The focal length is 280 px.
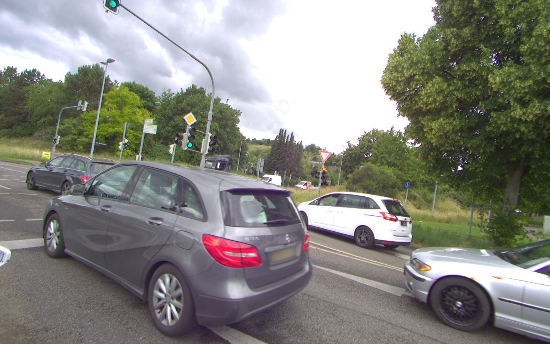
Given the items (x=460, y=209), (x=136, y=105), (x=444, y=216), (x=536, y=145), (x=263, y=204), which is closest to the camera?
(x=263, y=204)

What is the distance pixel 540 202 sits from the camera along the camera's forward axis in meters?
11.3

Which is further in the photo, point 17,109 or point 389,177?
point 17,109

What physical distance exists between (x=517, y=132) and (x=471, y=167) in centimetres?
190

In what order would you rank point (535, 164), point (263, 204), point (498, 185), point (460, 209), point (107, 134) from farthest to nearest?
point (107, 134)
point (460, 209)
point (498, 185)
point (535, 164)
point (263, 204)

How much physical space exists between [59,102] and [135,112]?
11.3m

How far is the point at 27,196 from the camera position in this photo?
8.83 meters

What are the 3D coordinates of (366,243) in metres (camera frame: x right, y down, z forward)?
(2.74, 1.86, 8.54)

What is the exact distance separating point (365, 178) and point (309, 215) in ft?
82.7

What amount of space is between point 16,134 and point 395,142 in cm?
6803

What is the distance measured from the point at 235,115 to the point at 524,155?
58.5 meters

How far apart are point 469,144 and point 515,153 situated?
156 cm

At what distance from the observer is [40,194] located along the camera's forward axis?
30.9 feet

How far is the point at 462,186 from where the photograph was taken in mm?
11697

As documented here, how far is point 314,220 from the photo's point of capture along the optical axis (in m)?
3.20

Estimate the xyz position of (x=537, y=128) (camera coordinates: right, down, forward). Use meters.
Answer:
(6.83, -1.29, 7.38)

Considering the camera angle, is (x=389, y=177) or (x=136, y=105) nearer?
(x=389, y=177)

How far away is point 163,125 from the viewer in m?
56.2

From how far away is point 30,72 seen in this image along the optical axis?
54723mm

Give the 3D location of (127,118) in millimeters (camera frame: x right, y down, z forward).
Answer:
(-24162, -9569, 46048)

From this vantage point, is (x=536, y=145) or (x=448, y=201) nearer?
(x=536, y=145)

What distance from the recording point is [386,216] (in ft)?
27.2

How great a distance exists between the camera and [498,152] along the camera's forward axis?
10.4m
